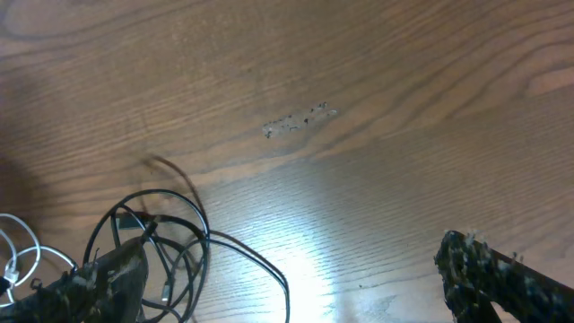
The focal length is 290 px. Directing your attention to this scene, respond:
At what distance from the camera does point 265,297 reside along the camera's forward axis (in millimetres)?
352

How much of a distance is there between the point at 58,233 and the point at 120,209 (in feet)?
0.31

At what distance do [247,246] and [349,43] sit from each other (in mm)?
251

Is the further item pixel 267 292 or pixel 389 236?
pixel 267 292

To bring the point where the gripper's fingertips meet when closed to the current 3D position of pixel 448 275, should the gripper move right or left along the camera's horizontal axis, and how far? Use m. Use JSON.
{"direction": "right", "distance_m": 0.051}

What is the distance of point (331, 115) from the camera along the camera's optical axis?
1.017 ft

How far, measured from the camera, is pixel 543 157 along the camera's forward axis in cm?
29.7

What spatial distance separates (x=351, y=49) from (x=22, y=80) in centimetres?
37.4

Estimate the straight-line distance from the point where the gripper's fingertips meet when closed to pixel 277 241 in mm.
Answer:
251

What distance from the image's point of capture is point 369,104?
11.99 inches

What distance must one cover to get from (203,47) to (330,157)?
18.1 cm

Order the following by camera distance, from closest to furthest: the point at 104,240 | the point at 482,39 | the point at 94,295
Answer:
the point at 94,295, the point at 482,39, the point at 104,240

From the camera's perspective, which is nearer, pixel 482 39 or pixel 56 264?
pixel 482 39

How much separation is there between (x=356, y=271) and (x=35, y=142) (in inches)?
16.18

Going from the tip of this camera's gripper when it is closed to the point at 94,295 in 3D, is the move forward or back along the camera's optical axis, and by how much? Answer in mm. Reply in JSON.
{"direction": "back", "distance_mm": 25}

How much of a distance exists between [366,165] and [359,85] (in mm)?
85

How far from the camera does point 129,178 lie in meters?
0.34

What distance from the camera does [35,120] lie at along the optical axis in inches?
13.44

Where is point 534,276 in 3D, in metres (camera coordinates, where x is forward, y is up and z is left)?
(0.064, -0.026, -0.056)

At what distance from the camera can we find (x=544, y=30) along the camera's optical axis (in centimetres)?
27.9

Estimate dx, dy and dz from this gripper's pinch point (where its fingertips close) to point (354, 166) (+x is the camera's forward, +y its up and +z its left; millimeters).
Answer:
(222, 28, -77)

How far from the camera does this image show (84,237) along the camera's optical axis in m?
0.36

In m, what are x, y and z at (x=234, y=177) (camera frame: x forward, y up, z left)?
(0.331, -0.019, 0.057)

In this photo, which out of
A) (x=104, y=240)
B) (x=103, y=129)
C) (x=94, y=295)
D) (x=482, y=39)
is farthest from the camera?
(x=104, y=240)

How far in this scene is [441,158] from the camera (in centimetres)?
30.7

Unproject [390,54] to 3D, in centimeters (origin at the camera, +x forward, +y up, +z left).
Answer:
(29.5, 10.8, -10.8)

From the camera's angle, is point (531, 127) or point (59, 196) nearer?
point (531, 127)
